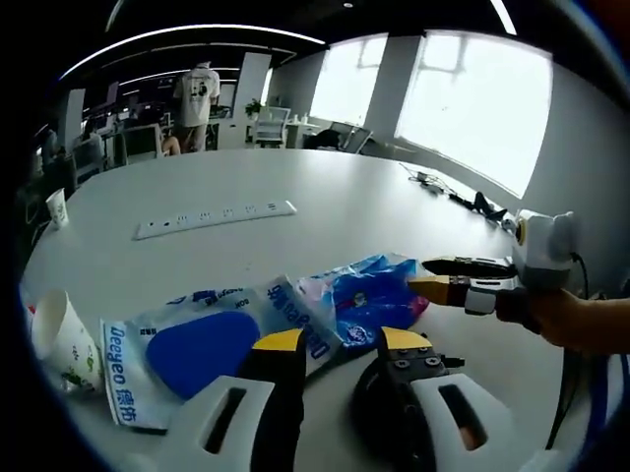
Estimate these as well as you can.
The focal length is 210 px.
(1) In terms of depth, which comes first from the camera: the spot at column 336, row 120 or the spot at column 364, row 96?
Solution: the spot at column 364, row 96
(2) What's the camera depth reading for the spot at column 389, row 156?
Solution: 201 cm
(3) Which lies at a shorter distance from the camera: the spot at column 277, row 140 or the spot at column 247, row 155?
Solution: the spot at column 247, row 155
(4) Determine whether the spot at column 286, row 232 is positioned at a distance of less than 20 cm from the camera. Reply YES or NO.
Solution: NO
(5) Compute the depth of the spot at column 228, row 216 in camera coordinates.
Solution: 31 cm
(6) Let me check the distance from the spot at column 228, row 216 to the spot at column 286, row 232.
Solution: 11 cm
